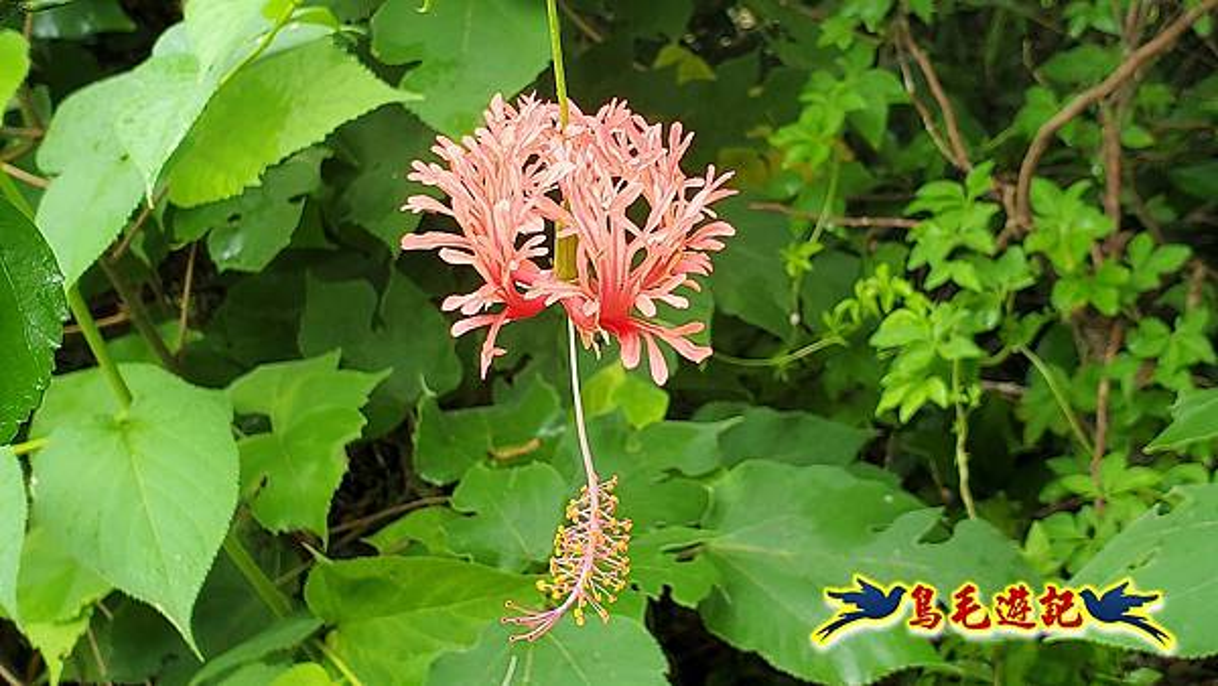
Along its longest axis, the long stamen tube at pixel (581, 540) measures 71 millimetres.
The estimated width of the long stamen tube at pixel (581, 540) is 17 millimetres.
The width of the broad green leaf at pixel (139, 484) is 69 millimetres.
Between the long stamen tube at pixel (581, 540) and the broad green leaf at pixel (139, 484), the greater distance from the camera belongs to the broad green leaf.
